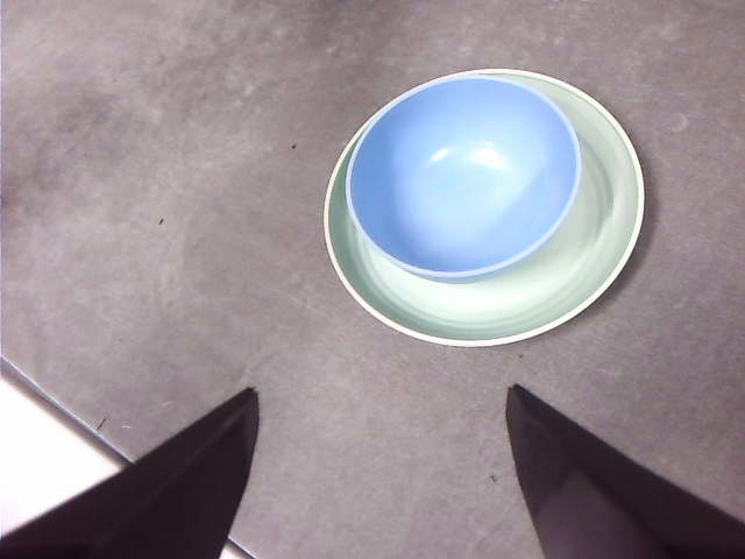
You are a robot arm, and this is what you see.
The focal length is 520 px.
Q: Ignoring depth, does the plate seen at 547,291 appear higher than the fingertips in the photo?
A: Yes.
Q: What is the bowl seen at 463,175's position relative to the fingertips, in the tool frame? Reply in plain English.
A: Roughly 5.8 cm to the right, 0.5 cm up and 26.8 cm forward.
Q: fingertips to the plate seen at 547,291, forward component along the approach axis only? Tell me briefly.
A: 19.3 cm from the fingertips.
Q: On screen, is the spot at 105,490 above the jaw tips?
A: No.
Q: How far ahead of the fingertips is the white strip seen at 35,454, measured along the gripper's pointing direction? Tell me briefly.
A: Something like 19.4 cm.
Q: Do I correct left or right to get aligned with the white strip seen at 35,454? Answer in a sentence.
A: Pretty sure it's left.
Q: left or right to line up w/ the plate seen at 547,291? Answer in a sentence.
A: For the plate seen at 547,291, it's right.
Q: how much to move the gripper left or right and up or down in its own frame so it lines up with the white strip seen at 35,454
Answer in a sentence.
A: In gripper coordinates, pointing the fingers straight at the white strip seen at 35,454 calls for a shift of 24.2 cm to the left and 17.6 cm down.
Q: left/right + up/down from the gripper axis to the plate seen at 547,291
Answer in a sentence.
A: The alignment correction needed for the plate seen at 547,291 in the gripper's frame is 10.1 cm to the right and 5.3 cm down.
